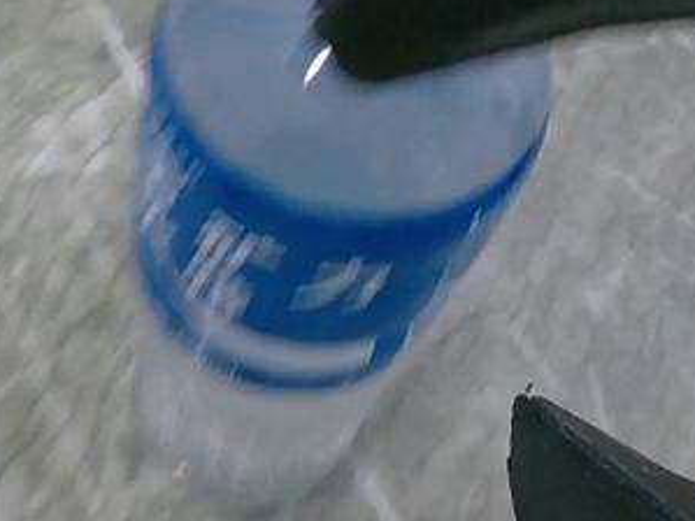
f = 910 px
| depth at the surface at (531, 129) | 134 millimeters |
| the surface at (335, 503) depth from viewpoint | 278 millimeters |
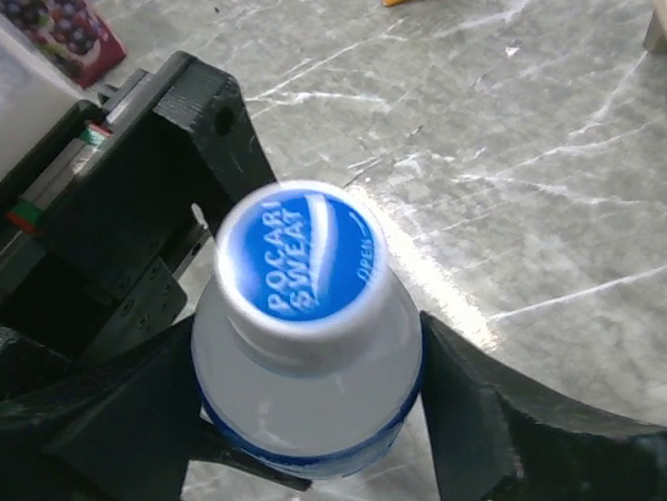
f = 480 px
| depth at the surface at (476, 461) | 86 millimeters |
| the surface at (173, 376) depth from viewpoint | 115 millimeters |
